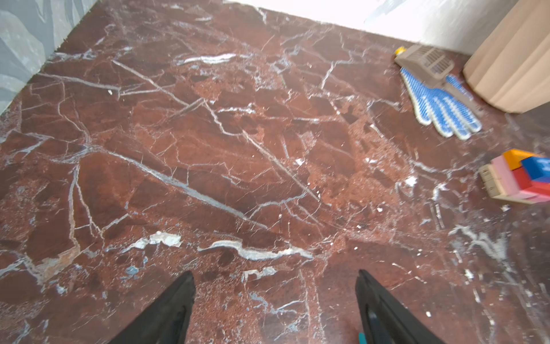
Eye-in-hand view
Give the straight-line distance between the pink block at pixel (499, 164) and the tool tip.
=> That's about 0.421 m.
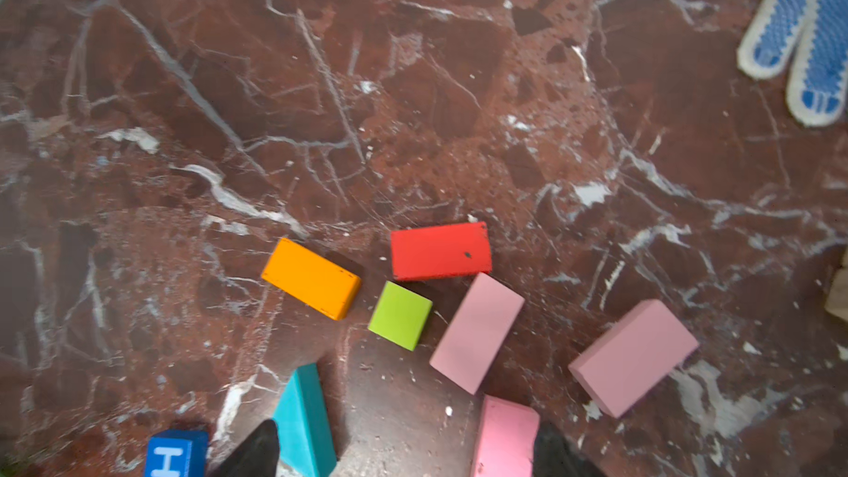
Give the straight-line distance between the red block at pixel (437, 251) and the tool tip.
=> That's about 0.115 m.
